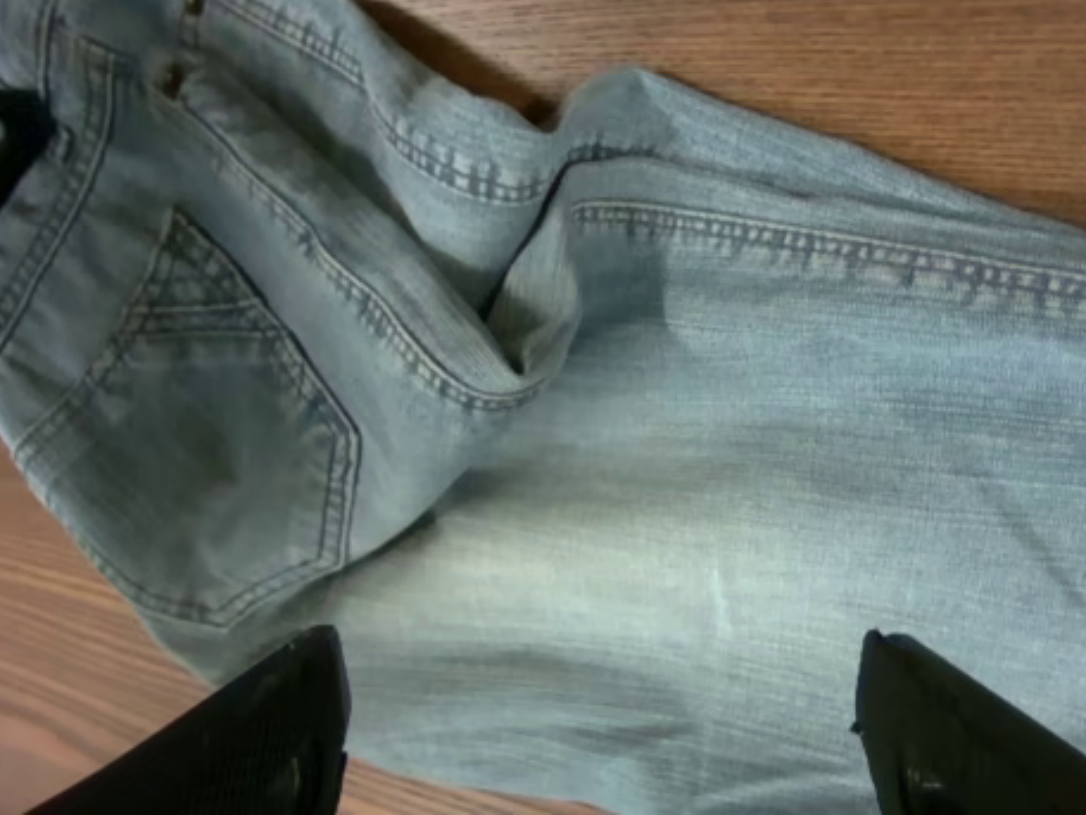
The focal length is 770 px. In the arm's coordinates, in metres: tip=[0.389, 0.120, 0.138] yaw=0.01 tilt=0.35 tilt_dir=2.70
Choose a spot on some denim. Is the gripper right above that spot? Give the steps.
Denim: at (623, 400)
Where the gripper would land: (775, 372)
Offset right in the picture ≈ -0.047 m
Offset up in the picture ≈ -0.013 m
Picture right, in the arm's axes = (cos(yaw), sin(yaw)) = (cos(0.01), sin(0.01)) = (1.000, 0.010)
Picture up, in the arm's axes = (-sin(yaw), cos(yaw)) = (-0.010, 1.000)
Move = offset right × picture right + offset up × picture up = -0.047 × (1.000, 0.010) + (-0.013) × (-0.010, 1.000) = (-0.047, -0.013) m
Goal = tip + move = (0.389, 0.120) + (-0.047, -0.013) = (0.342, 0.107) m
Length of the move = √((-0.047)² + (-0.013)²) = 0.049 m
Lined up (within 0.02 m)? 0.049 ≥ 0.02, so no
